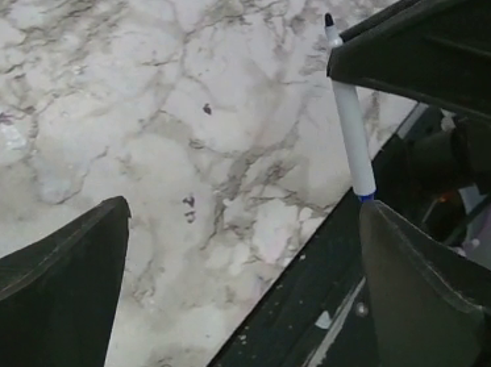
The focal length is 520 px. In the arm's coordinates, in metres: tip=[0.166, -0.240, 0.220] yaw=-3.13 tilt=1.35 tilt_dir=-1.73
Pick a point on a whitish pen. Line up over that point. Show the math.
Whitish pen: at (349, 109)
Going straight down, the gripper lands at: (41, 293)
Gap right in the image ≈ 0.058 m
Gap up in the image ≈ 0.055 m
Image right, in the arm's axes = (cos(yaw), sin(yaw)) = (cos(-3.13), sin(-3.13)) = (-1.000, -0.012)
Image up, in the arm's axes = (-sin(yaw), cos(yaw)) = (0.012, -1.000)
Move = gap right * image right + gap up * image up = 0.058 * (-1.000, -0.012) + 0.055 * (0.012, -1.000) = (-0.057, -0.056) m
Target = tip + move = (0.166, -0.240) + (-0.057, -0.056) = (0.109, -0.296) m
Length of the move = sqrt((-0.057)^2 + (-0.056)^2) = 0.080 m
Lined up before the move (within 0.02 m)? 0.080 >= 0.02, so no
